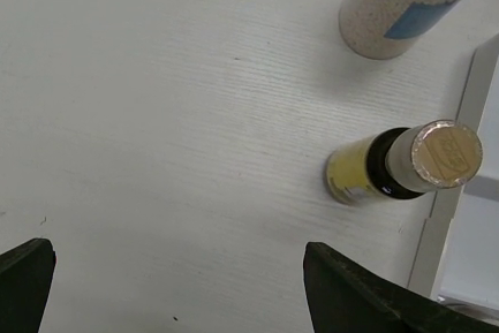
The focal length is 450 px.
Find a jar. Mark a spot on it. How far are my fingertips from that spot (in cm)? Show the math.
Where the fingertips would meet: pixel (175, 251), depth: about 14.9 cm
Jar: pixel (401, 164), depth: about 19.0 cm
Ahead = object depth - fingertip depth = 19.0 - 14.9 = 4.1 cm
Right of the fingertips: about 9.4 cm
Down from the fingertips: about -3.2 cm
Distance = sqrt(ahead^2 + right^2 + down^2) = sqrt(4.1^2 + 9.4^2 + (-3.2)^2) = 10.7 cm
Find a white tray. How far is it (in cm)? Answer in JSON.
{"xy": [493, 248], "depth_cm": 31.1}
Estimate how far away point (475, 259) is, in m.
0.312
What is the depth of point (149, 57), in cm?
34.4
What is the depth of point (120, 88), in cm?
34.6
